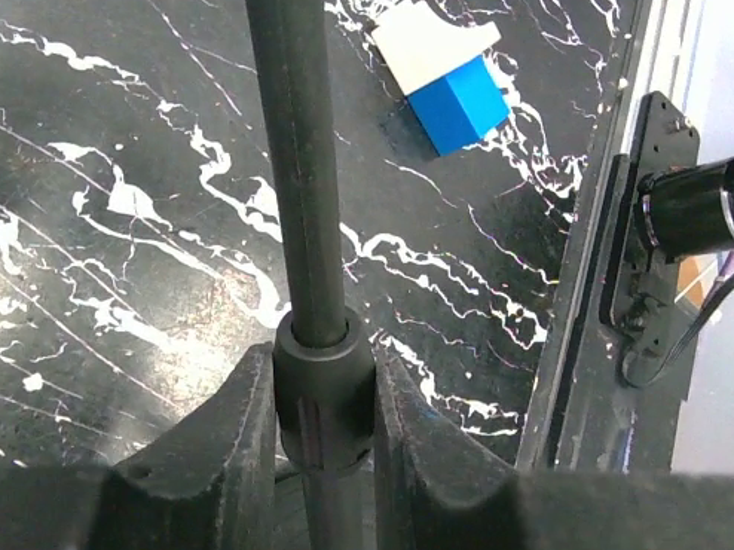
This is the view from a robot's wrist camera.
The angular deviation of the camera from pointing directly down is 35 degrees.
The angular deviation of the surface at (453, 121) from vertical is 1 degree.
